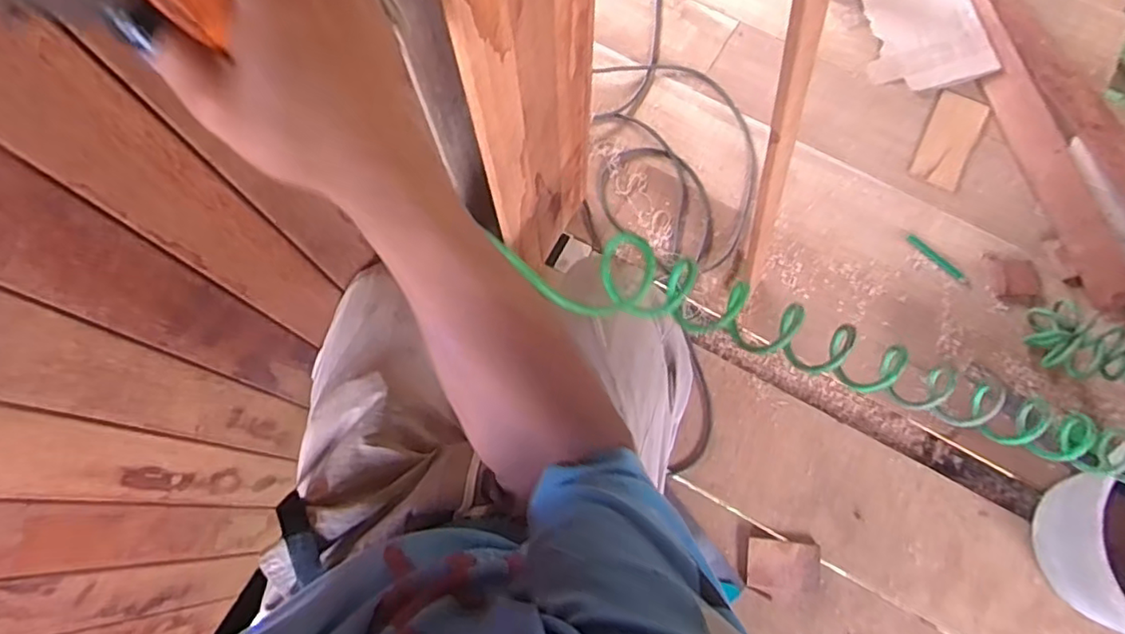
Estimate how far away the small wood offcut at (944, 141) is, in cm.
107.9
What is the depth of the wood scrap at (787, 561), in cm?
85.0
